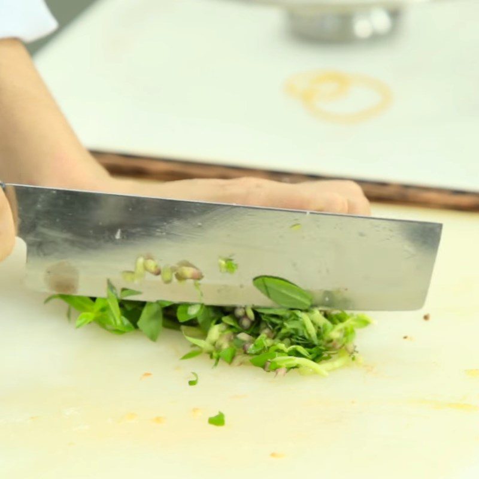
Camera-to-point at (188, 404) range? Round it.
From where the picture was taken, the point at (188, 404) is about 48 cm away.
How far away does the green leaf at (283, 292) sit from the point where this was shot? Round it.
From where the picture was taken, the green leaf at (283, 292) is about 50 cm away.
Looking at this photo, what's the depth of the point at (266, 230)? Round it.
The estimated depth of the point at (266, 230) from the camera is 50 cm.
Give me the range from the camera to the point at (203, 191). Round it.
From the lens, the point at (203, 191) is about 55 cm away.
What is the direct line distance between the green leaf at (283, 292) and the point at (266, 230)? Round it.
The 3D distance between the green leaf at (283, 292) and the point at (266, 230) comes to 3 cm.
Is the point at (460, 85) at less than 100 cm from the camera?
yep
